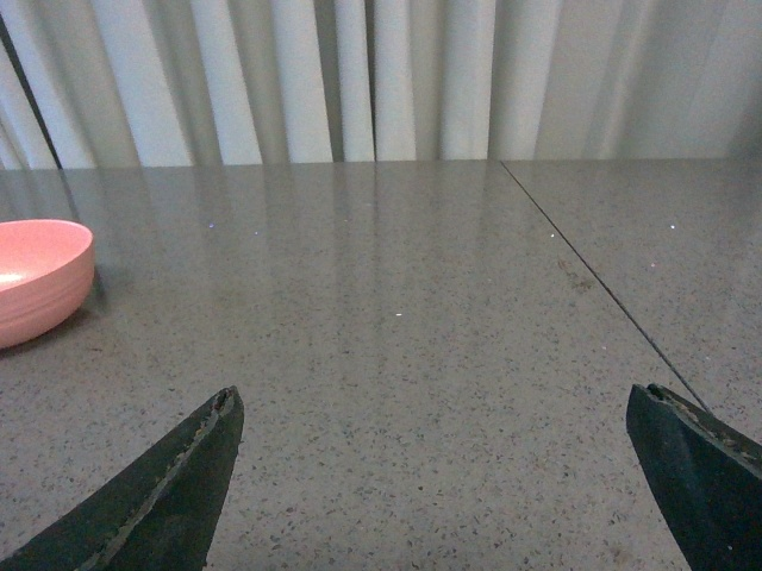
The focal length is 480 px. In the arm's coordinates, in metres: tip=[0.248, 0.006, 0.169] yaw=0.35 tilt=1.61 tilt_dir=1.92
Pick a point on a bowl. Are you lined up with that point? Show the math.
Bowl: at (45, 255)
Spot straight below the gripper: below the image
Error right in the image ≈ -0.284 m
Error up in the image ≈ 0.270 m
Image right, in the arm's axes = (cos(yaw), sin(yaw)) = (cos(0.35), sin(0.35)) = (0.939, 0.343)
Image up, in the arm's axes = (-sin(yaw), cos(yaw)) = (-0.343, 0.939)
Move = error right × image right + error up × image up = -0.284 × (0.939, 0.343) + 0.270 × (-0.343, 0.939) = (-0.359, 0.156) m
Target = tip + move = (0.248, 0.006) + (-0.359, 0.156) = (-0.111, 0.162) m
Length of the move = √((-0.359)² + 0.156²) = 0.391 m
Lined up (within 0.02 m)? 0.391 ≥ 0.02, so no
